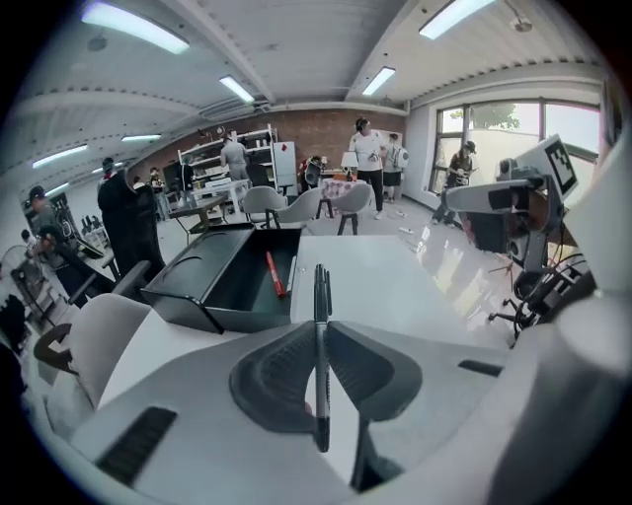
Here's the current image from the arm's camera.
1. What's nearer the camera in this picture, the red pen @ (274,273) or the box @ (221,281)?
the box
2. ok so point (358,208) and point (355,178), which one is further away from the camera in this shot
point (355,178)
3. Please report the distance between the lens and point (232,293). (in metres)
approximately 0.231 metres
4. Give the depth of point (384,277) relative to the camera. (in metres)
approximately 0.291 metres
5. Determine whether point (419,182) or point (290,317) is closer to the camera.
point (290,317)
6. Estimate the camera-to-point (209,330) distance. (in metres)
approximately 0.184 metres
